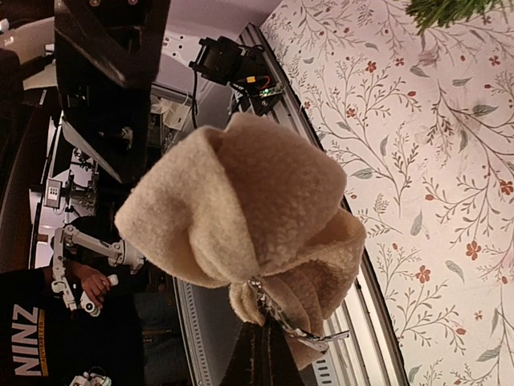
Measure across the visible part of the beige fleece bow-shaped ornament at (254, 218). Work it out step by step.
Physical size ~ 5.6 cm
Edges: (211, 287), (304, 140)
Size in the image = sqrt((304 - 211)**2 + (287 - 140)**2) = 174 px
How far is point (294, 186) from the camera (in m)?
0.078
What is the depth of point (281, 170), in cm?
7.8
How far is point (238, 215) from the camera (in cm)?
7.3
